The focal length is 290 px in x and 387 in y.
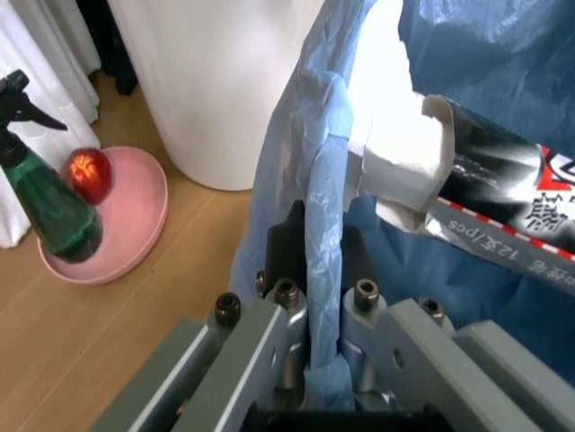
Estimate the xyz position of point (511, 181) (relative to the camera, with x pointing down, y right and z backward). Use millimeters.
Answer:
(-12, 109, -137)

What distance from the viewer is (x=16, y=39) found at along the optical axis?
1.281 feet

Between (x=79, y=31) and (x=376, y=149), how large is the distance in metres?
0.716

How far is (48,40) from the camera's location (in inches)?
18.68

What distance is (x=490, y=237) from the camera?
146 millimetres

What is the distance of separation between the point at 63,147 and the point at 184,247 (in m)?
0.236

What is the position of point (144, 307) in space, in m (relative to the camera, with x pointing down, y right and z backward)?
(0.110, -0.226, -0.461)

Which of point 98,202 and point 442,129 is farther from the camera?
point 98,202

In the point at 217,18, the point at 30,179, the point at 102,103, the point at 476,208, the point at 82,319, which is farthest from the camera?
the point at 102,103

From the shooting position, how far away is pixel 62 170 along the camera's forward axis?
47.3cm

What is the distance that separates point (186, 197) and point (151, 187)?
63mm

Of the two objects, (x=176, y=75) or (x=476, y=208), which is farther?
(x=176, y=75)

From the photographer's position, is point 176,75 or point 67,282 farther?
point 67,282

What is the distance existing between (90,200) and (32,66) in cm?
16.4

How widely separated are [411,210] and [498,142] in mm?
46

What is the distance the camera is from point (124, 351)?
43.2 centimetres

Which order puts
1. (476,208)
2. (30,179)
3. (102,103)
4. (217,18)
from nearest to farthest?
(476,208), (217,18), (30,179), (102,103)

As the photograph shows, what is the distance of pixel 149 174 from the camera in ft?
1.769

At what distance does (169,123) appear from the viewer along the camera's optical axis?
18.71 inches

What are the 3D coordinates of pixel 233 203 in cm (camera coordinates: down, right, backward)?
(-1.7, -9.8, -54.5)

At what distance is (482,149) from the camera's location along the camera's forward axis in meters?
0.138

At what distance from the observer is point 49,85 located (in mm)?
447

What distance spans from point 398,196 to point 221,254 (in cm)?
39.3
